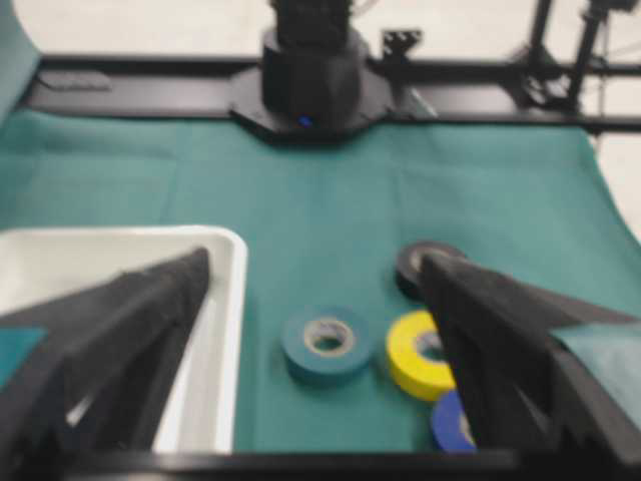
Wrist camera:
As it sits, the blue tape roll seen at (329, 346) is two centimetres tall.
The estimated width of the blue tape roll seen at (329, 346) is seven centimetres.
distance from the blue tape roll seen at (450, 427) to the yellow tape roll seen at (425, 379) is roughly four centimetres
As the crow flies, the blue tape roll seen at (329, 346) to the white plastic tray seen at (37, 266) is twenty-seven centimetres.
